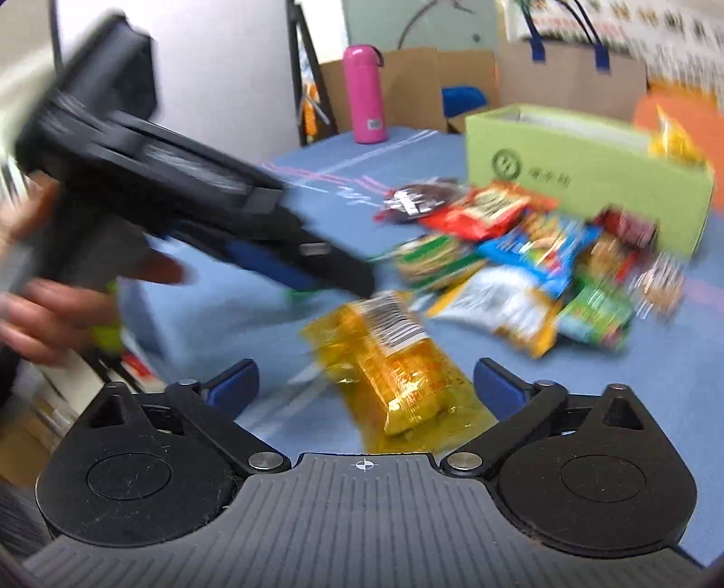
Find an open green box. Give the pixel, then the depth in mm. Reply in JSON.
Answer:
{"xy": [588, 177], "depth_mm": 272}

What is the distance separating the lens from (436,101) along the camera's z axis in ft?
2.043

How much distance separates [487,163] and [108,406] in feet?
1.292

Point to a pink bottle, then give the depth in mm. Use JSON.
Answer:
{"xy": [364, 94], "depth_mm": 570}

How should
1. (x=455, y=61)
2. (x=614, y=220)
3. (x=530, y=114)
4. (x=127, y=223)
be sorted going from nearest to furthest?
(x=127, y=223) < (x=614, y=220) < (x=530, y=114) < (x=455, y=61)

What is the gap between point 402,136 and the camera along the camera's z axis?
0.639 metres

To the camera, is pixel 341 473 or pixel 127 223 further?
pixel 127 223

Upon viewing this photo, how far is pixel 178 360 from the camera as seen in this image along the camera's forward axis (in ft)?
0.731

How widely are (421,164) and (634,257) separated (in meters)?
0.344

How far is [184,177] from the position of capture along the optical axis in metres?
0.093

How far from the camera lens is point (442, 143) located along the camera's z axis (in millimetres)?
571

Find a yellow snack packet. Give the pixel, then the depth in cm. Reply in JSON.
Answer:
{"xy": [398, 375], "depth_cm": 14.8}

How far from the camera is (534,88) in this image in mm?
725

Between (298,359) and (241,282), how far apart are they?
0.390 feet

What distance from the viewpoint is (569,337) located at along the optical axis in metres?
0.190

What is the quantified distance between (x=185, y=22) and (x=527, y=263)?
0.834 m

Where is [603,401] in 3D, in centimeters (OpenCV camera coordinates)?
(6.1, 3.0, 6.9)

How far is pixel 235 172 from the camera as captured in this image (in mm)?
99

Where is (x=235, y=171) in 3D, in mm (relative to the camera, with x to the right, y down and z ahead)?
(-43, -37, 99)

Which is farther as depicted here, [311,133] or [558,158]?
[311,133]
